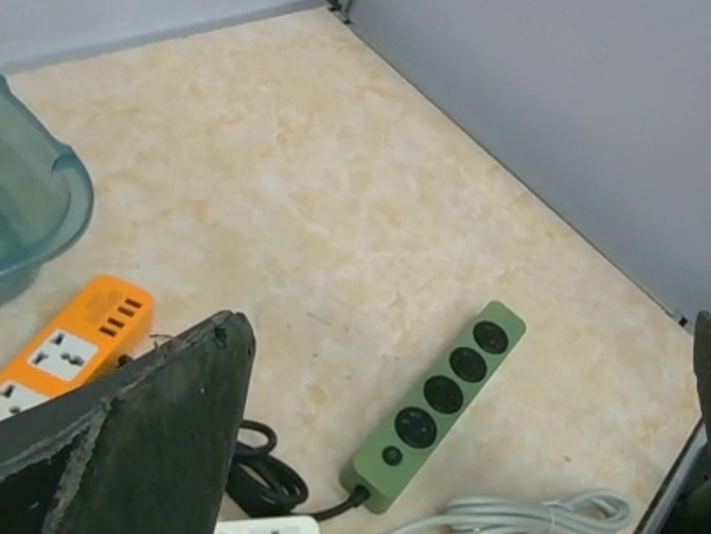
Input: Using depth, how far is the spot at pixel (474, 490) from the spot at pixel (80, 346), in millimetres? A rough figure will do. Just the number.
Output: 326
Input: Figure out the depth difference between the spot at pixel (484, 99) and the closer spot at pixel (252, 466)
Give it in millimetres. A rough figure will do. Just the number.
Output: 463
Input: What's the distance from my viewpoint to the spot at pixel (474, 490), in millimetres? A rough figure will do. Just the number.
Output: 637
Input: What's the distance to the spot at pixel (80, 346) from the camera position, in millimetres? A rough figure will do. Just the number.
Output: 569
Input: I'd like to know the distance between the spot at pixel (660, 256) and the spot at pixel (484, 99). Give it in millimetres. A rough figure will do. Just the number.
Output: 317
